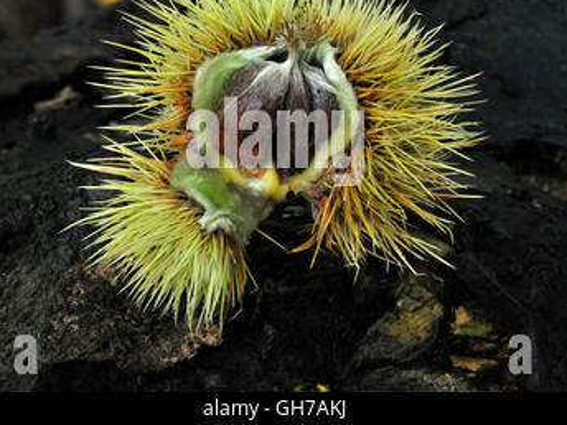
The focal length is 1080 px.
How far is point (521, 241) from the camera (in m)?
0.239
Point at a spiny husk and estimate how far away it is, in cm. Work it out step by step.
Pixel: (343, 213)
Opposite edges: (86, 219), (468, 78)
Size in pixels = √((468 − 86)² + (219 − 78)²) = 407 px
True size ≈ 8.0 cm
Distance = focal length × true size ÷ size in pixels = 1080 × 8.0 ÷ 407 = 21.2 cm
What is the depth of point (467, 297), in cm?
22.6
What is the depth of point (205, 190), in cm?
20.6
